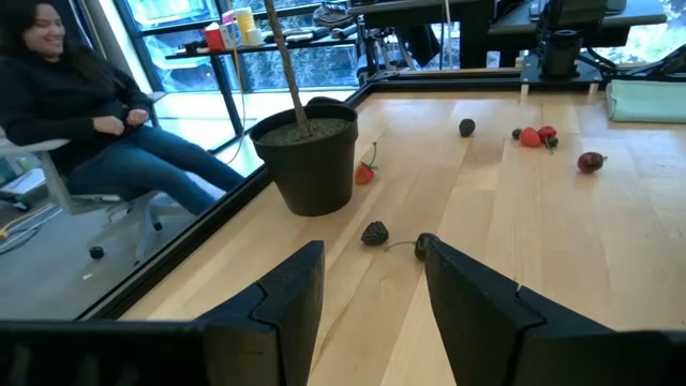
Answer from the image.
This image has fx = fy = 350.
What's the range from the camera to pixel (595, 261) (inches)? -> 11.1 inches
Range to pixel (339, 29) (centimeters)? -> 193.8 centimeters
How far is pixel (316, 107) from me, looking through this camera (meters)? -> 0.417 meters
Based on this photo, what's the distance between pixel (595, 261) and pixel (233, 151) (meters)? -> 2.484 meters
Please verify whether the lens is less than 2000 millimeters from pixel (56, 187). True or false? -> true
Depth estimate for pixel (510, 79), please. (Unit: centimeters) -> 65.4 centimeters
